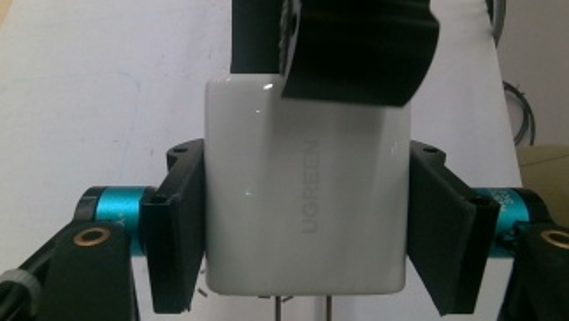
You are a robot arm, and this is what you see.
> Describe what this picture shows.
A gripper with black fingers and teal joints is around a white UGREEN charger, with its metal prongs pointing toward the bottom of the image.
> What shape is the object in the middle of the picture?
It is a nearly square block with rounded corners.
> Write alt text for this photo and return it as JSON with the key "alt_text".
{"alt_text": "A glossy white UGREEN charger between the black fingers of a gripper, above a pale surface."}
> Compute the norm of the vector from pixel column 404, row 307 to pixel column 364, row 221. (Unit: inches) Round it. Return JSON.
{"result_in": 7}
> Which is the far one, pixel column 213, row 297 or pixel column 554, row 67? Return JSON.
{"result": "pixel column 554, row 67"}
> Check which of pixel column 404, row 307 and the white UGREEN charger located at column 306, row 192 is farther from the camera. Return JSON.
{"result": "pixel column 404, row 307"}
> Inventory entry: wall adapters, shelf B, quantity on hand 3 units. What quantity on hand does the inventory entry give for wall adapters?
The entry gives 3 units on hand.
